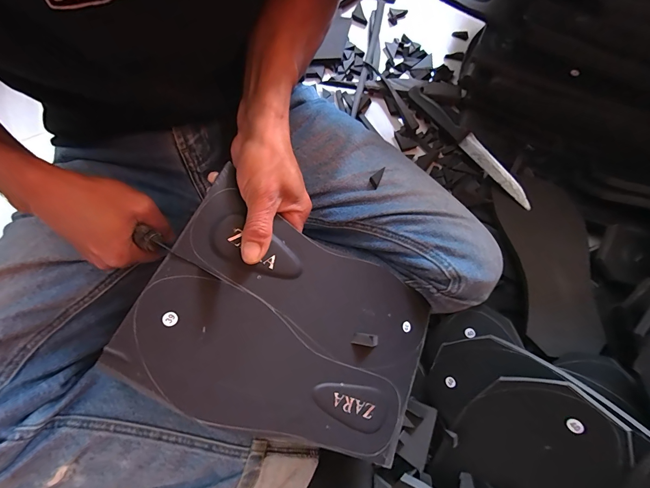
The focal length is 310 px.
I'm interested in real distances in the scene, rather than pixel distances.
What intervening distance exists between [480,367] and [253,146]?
0.303 meters

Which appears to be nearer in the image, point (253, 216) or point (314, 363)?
point (253, 216)

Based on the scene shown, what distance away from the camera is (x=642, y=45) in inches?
14.14

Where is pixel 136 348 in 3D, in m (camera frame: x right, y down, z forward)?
(-0.139, 0.077, 0.228)

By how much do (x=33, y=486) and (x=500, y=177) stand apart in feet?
2.051

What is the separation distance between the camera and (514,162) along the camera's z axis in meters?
0.485

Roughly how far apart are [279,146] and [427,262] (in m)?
0.185

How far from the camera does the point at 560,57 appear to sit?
40.8 cm

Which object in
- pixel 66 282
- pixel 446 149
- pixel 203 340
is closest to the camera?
pixel 203 340

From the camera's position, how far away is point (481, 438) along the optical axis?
0.300 meters

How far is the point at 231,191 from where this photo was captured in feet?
0.841

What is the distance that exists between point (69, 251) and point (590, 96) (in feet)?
2.113

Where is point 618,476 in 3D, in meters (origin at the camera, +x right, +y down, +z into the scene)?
(0.214, 0.169, 0.225)

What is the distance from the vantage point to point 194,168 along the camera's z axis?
0.340 meters

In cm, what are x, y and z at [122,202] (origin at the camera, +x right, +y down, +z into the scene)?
(-17.6, -3.6, 26.8)

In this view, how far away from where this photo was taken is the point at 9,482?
270 millimetres

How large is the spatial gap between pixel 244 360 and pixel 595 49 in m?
0.538

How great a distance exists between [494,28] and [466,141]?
148mm

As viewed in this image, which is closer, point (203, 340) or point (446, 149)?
point (203, 340)

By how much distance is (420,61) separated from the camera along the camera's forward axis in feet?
1.780

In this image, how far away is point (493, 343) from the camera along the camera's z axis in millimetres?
308

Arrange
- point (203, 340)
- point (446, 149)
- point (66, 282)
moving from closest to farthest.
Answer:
1. point (203, 340)
2. point (66, 282)
3. point (446, 149)

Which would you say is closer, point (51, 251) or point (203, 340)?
point (203, 340)
